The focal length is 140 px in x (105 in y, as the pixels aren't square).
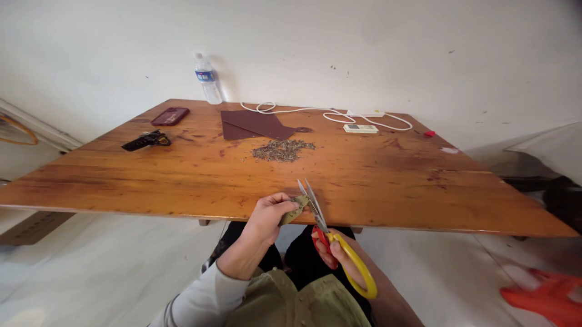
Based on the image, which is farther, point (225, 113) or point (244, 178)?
point (225, 113)

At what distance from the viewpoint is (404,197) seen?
335 millimetres

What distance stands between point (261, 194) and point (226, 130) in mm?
339

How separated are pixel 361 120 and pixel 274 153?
0.46 meters

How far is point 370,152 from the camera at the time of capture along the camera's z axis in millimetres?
454

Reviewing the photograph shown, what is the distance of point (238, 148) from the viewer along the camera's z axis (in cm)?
43.3

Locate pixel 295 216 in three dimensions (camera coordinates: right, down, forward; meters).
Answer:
(0.018, 0.121, 0.245)

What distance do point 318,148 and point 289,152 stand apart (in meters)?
0.10

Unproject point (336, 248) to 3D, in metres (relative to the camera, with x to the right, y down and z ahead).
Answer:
(0.073, 0.160, 0.202)

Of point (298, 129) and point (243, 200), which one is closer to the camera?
point (243, 200)

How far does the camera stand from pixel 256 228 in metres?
0.20

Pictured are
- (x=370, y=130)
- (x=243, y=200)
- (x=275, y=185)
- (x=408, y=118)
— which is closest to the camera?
(x=243, y=200)

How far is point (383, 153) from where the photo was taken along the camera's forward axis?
0.46 metres

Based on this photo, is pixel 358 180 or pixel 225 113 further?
pixel 225 113

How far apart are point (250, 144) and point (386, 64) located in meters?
0.69

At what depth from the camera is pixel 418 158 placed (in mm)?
448

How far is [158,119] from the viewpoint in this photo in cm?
51.5

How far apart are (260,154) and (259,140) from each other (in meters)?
0.09

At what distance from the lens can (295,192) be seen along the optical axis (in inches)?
12.91

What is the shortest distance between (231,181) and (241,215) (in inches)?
4.10

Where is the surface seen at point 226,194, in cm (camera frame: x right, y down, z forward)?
(-13.0, 9.1, 31.4)

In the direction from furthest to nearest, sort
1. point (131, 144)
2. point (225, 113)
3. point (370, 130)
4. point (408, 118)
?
1. point (408, 118)
2. point (225, 113)
3. point (370, 130)
4. point (131, 144)

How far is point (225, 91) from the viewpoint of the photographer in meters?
0.65
